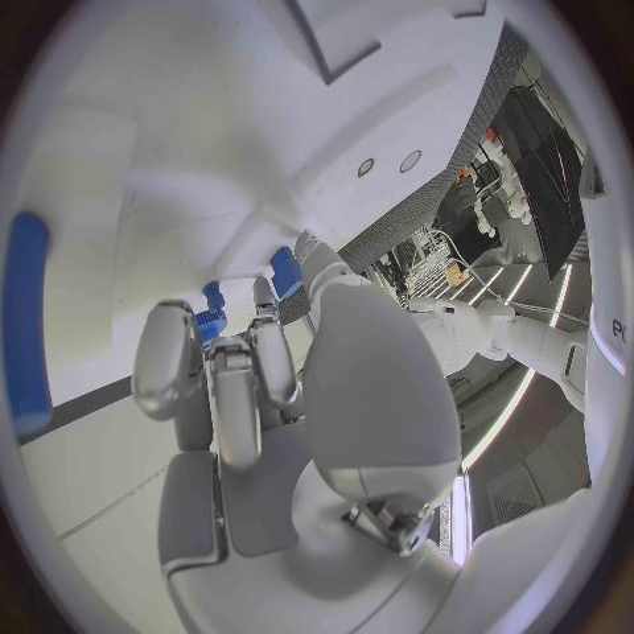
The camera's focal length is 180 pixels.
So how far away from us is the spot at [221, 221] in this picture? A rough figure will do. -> Maybe 8 cm.
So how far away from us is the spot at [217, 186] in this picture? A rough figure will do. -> Maybe 6 cm.
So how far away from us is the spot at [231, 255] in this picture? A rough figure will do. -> Maybe 11 cm.
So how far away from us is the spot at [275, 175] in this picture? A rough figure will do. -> Maybe 8 cm.
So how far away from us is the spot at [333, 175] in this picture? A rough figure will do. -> Maybe 9 cm.
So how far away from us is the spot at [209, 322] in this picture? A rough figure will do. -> Maybe 16 cm.
